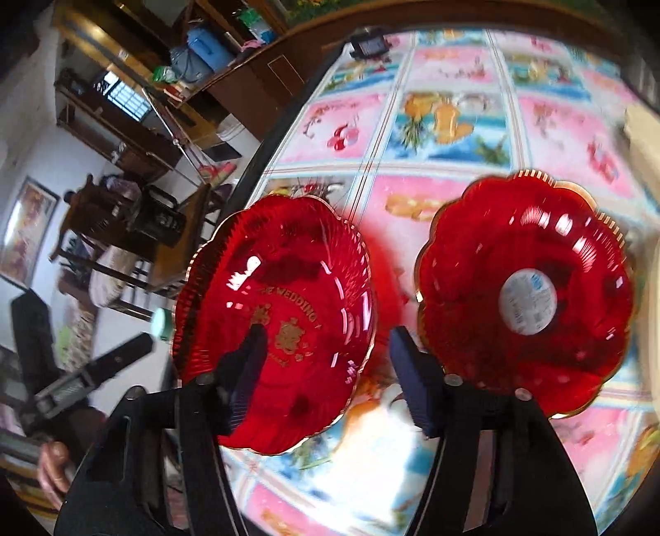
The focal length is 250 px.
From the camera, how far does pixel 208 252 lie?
23.7 centimetres

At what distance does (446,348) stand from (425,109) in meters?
0.244

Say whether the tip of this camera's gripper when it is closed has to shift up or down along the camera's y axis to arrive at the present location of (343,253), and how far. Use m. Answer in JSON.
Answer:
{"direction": "up", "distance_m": 0.048}

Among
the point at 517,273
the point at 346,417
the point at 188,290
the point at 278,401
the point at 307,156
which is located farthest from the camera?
the point at 307,156

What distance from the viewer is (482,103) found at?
19.3 cm

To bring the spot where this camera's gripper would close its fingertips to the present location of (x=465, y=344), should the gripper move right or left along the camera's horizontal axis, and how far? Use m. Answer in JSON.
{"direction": "right", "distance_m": 0.087}

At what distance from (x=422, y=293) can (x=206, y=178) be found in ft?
7.965

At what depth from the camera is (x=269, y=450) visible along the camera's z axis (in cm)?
12.6

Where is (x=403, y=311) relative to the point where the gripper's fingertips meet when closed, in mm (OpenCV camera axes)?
(52, -8, 41)

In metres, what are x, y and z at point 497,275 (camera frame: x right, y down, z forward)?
(0.116, 0.004, 0.145)

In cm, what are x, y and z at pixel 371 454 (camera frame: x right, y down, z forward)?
(3.1, 12.8, 14.0)

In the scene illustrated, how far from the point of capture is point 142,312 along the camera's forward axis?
135.6cm

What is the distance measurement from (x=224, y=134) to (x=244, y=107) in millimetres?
377

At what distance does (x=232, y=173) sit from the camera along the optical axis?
6.219 feet

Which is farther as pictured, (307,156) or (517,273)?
(307,156)

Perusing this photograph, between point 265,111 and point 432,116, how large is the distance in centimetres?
142.1

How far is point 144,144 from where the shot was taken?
2.500m

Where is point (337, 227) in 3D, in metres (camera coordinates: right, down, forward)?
(0.008, -0.029, 0.177)

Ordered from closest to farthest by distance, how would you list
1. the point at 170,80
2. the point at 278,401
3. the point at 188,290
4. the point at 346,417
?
the point at 346,417
the point at 278,401
the point at 188,290
the point at 170,80

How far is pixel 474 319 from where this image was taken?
0.144 m

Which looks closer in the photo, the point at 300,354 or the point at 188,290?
the point at 300,354

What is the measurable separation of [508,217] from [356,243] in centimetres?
11.4

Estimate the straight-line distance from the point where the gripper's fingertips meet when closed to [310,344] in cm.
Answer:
6.9

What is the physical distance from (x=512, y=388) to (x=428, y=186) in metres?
0.167

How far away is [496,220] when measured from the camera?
149 mm

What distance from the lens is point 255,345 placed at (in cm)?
10.1
